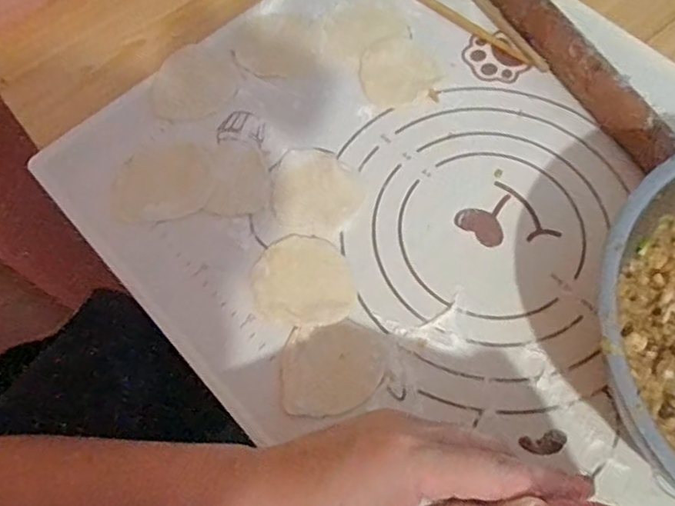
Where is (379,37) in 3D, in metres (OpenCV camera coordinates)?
(0.032, -0.167, 0.460)

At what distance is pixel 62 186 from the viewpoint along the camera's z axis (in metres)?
0.416

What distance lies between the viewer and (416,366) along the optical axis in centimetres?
35.8

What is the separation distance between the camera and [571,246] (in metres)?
0.385

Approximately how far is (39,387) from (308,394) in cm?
19.7

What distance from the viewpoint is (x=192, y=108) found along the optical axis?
44.2 centimetres

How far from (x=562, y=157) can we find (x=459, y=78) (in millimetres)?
96

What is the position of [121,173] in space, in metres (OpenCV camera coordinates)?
(-0.152, -0.056, 0.419)

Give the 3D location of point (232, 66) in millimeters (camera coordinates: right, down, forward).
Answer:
(-81, -143, 455)

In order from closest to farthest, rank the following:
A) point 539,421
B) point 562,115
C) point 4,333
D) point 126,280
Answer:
1. point 539,421
2. point 126,280
3. point 562,115
4. point 4,333

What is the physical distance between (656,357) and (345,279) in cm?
18.9

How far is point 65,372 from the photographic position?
41.0cm

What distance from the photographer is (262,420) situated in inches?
13.49

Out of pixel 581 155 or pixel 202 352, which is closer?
pixel 202 352

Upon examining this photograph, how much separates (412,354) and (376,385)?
2.9 centimetres

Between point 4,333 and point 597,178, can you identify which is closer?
point 597,178

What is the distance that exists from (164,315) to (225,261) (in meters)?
0.052

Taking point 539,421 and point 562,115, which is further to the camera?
point 562,115

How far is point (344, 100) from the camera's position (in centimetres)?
43.6

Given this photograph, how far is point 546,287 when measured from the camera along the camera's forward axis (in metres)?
0.376

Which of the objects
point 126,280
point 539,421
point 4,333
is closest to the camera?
point 539,421

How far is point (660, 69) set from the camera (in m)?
0.441

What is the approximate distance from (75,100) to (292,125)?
16.8 centimetres
